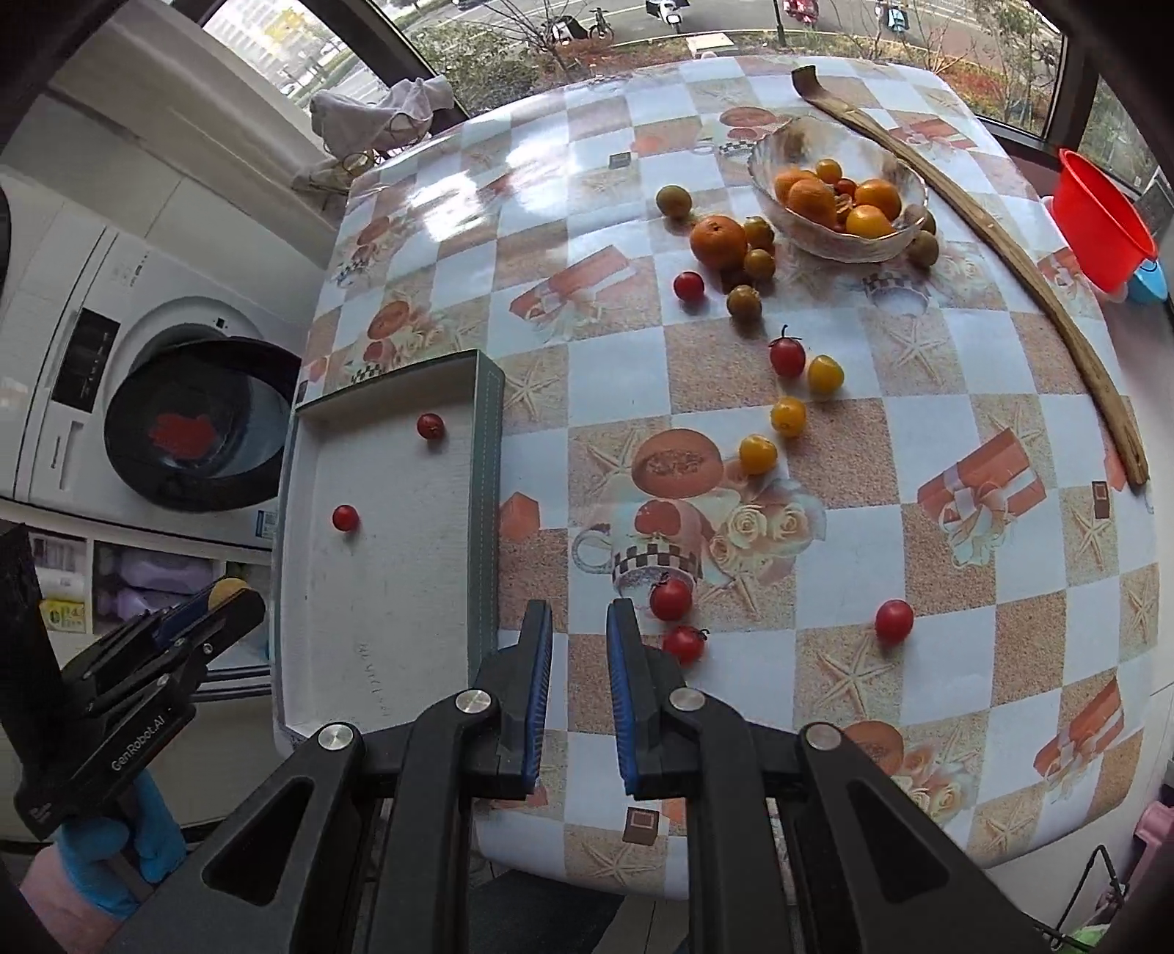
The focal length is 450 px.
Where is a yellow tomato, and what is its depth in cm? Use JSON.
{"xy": [756, 452], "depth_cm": 22.4}
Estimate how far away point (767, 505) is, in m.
0.233
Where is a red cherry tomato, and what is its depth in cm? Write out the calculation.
Pixel: (670, 597)
Opposite edges: (663, 620), (678, 577)
Span in the image = √((678 − 663)² + (620 − 577)²) = 46 px
Real span ≈ 2.4 cm
Distance from the camera = focal length × real span ÷ span in the image = 450 × 2.4 ÷ 46 = 23.5 cm
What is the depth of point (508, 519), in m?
0.289
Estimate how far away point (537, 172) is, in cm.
34.8
